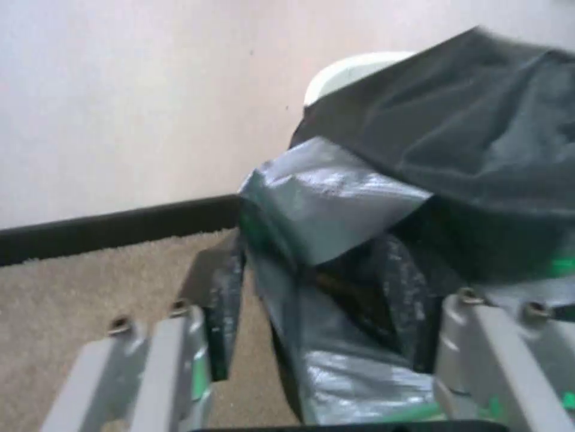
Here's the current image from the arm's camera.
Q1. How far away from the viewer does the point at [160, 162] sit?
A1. approximately 0.476 m

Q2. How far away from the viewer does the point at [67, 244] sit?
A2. approximately 0.483 m

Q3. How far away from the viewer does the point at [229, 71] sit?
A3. approximately 0.438 m

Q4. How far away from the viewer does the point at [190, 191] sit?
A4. approximately 0.513 m

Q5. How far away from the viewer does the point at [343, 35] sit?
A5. approximately 0.456 m

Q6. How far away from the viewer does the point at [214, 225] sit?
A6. approximately 0.537 m

